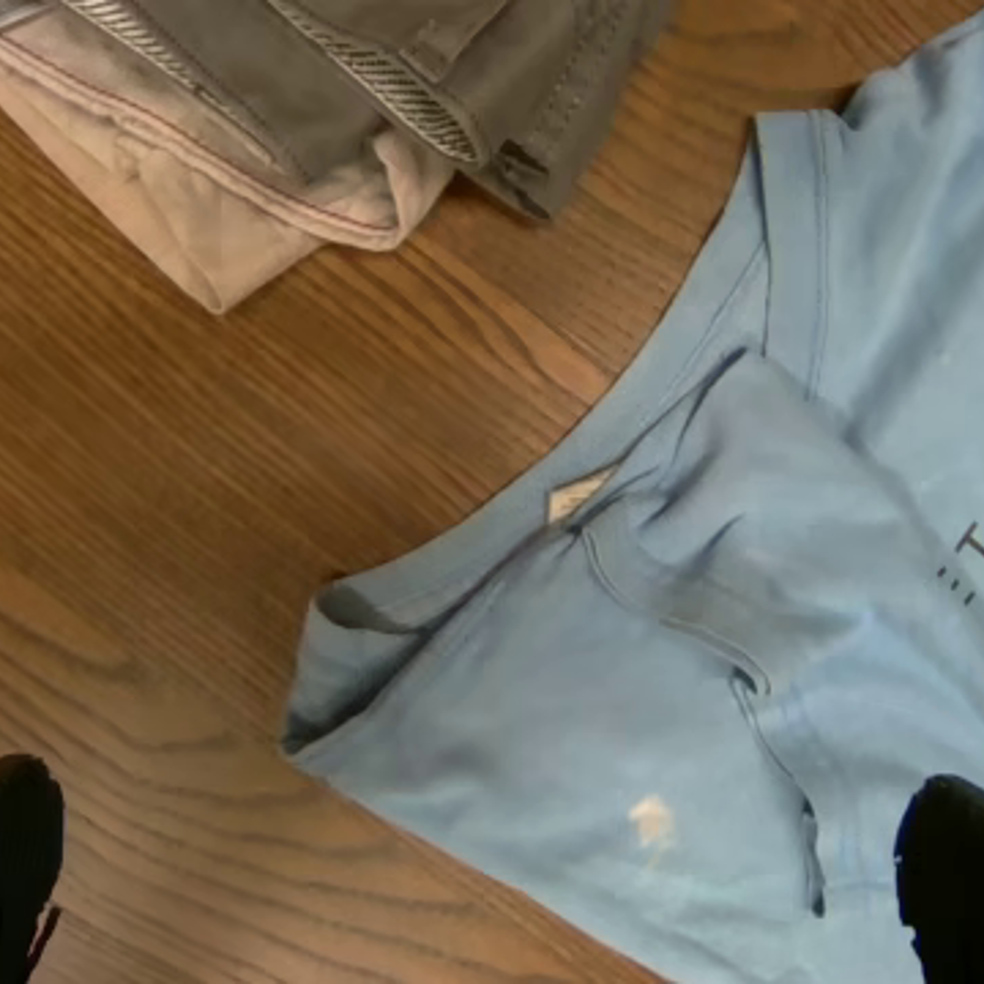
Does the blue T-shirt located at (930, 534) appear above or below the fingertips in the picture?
Above.
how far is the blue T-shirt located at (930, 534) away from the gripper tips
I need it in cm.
23.2
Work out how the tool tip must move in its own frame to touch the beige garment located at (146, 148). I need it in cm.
9.7 left, then 5.0 up, then 19.8 forward
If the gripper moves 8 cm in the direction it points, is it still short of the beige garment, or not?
Yes.
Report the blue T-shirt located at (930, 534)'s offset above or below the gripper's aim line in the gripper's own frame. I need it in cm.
6.2 down
